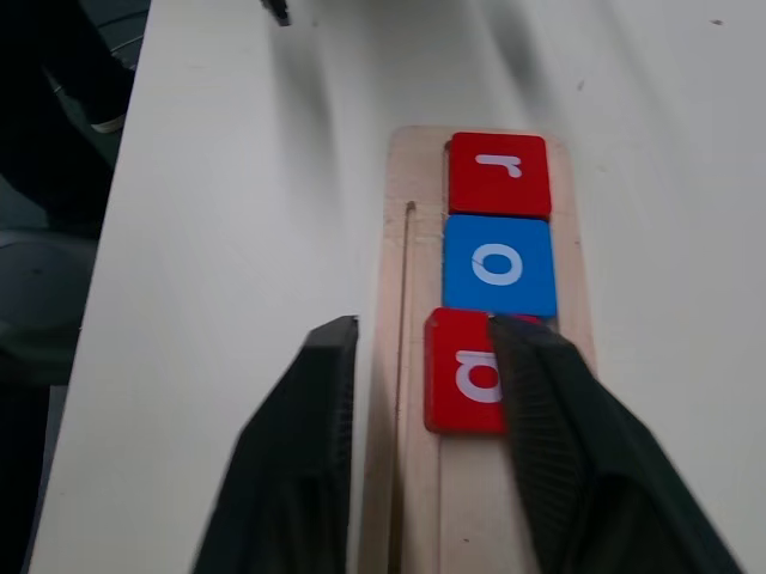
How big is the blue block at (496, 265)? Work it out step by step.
Real size ≈ 2.8 cm
Endpoints: (444, 262), (553, 269)
Size in the image = √((553 - 444)² + (269 - 262)²) = 109 px
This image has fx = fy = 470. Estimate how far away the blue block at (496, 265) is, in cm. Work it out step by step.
Depth = focal length · real size / size in the image = 470 · 2.8 / 109 = 12.1 cm
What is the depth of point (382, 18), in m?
0.170
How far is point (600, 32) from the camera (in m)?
0.167
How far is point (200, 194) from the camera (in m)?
0.143
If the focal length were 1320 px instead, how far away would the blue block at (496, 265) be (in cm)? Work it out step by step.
Depth = focal length · real size / size in the image = 1320 · 2.8 / 109 = 33.9 cm
